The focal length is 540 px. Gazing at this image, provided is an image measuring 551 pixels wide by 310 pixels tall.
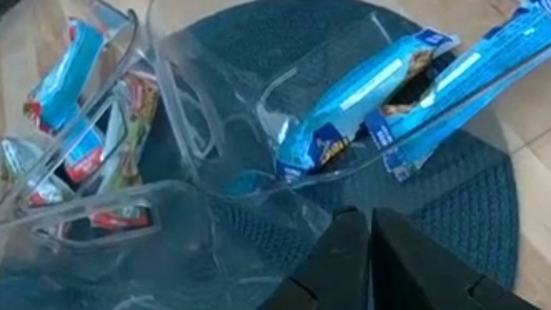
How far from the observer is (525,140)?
0.936ft

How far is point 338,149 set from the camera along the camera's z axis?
327mm

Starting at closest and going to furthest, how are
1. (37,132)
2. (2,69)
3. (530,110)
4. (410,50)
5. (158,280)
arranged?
(530,110) < (410,50) < (158,280) < (37,132) < (2,69)

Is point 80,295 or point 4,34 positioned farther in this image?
point 4,34

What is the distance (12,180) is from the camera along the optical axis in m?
0.450

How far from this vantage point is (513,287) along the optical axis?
25.4 cm

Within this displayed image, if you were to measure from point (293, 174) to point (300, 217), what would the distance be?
0.090ft

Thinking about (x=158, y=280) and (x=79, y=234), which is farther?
(x=158, y=280)

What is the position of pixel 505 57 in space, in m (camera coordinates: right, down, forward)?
(0.126, -0.054, 0.286)

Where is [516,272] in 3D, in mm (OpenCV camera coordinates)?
(119, 58, 258)

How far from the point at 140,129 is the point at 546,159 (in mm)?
277

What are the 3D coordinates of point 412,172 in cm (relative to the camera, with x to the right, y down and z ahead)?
(7.8, 1.0, 30.4)

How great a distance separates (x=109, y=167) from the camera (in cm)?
40.0

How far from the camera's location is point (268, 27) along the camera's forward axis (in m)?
0.424

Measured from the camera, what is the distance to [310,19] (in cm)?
40.6

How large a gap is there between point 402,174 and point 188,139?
0.396ft

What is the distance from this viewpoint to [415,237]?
0.290ft

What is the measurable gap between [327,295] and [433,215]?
0.768ft

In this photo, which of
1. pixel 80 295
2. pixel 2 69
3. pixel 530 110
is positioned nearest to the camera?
pixel 530 110

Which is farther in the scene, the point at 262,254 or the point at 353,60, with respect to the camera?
the point at 353,60

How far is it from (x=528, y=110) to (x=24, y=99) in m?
0.459

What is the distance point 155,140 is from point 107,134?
0.041m

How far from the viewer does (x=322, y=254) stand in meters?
0.083
